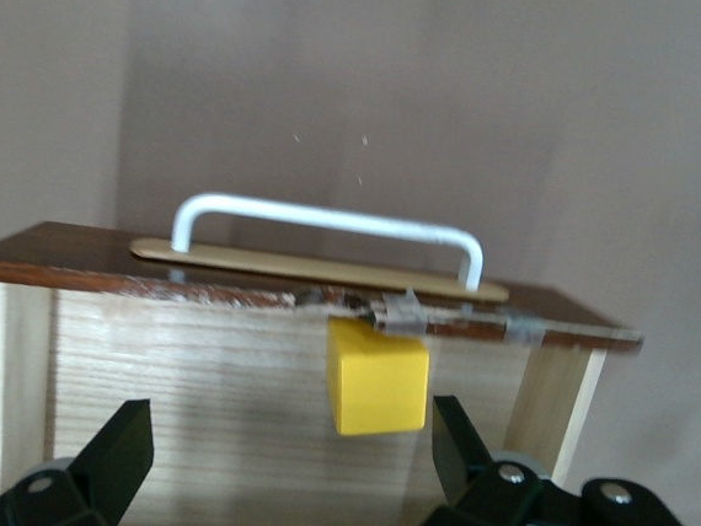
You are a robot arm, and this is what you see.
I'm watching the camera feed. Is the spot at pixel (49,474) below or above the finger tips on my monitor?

The spot at pixel (49,474) appears below the finger tips in the photo.

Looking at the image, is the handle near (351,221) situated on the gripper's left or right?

From what I can see, right.

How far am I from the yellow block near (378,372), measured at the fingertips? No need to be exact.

roughly 0.09 m

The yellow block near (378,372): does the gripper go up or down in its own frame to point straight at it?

It's down in the gripper's frame.

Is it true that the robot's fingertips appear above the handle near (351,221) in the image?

No.

